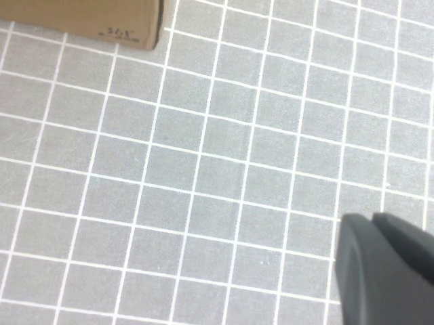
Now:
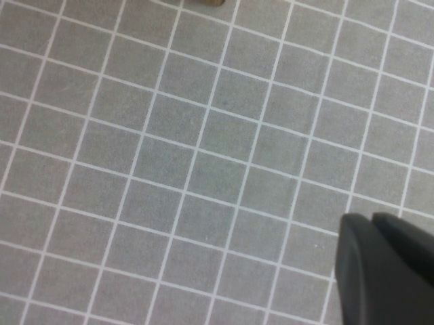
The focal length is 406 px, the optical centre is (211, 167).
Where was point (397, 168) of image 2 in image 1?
[327, 183]
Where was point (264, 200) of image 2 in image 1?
[210, 225]
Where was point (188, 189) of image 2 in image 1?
[137, 223]
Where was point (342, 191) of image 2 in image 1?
[281, 209]
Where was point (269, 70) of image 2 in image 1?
[203, 104]
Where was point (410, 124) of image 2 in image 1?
[335, 142]
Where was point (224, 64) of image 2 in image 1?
[161, 103]
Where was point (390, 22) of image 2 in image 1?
[308, 53]
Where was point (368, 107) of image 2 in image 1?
[296, 131]
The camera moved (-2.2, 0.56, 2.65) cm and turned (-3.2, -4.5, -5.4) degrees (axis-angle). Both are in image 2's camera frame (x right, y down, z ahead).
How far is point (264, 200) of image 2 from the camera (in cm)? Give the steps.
Same point in image 1: (210, 225)
Lens distortion: small
Corrected for the turn = (210, 225) rotated by (3.2, 4.5, 5.4) degrees = (237, 203)
Shift in x = 237 - 264 = -27 px
Pixels from centre = 237 - 211 = 26 px
Depth = (focal length * move right - pixels from centre * move ahead) / shift = (406 * (-2.2) - 26 * 2.65) / (-27) = (-893.2 - 68.9) / (-27) = -962.1 / (-27) = 35.6 cm
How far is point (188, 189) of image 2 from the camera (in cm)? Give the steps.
Same point in image 1: (137, 223)
Lens distortion: small
Corrected for the turn = (137, 223) rotated by (3.2, 4.5, 5.4) degrees = (166, 194)
Shift in x = 166 - 188 = -22 px
Pixels from centre = 166 - 211 = -45 px
Depth = (focal length * move right - pixels from centre * move ahead) / shift = (406 * (-2.2) - (-45) * 2.65) / (-22) = (-893.2 - (-119.25)) / (-22) = -773.95 / (-22) = 35.2 cm
